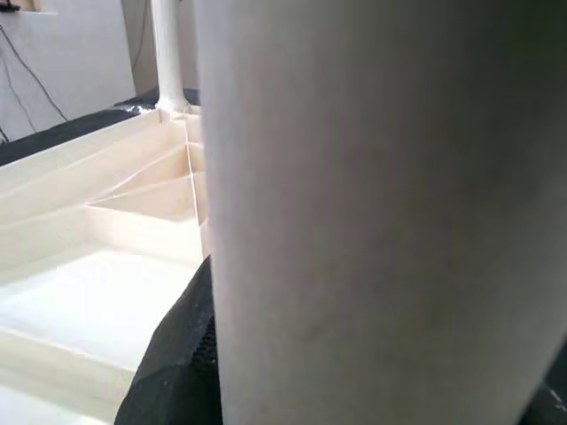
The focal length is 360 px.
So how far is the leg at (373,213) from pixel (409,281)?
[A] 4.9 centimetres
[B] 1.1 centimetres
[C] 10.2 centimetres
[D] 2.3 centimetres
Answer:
[B] 1.1 centimetres
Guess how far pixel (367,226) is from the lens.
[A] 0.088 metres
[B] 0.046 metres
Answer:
[B] 0.046 metres
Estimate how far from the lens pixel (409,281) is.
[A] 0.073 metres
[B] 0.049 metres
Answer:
[B] 0.049 metres
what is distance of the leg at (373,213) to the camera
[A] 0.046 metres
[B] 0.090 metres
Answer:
[A] 0.046 metres
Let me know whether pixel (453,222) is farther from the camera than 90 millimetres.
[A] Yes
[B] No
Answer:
[B] No
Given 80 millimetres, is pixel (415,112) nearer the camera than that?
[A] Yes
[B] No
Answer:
[A] Yes
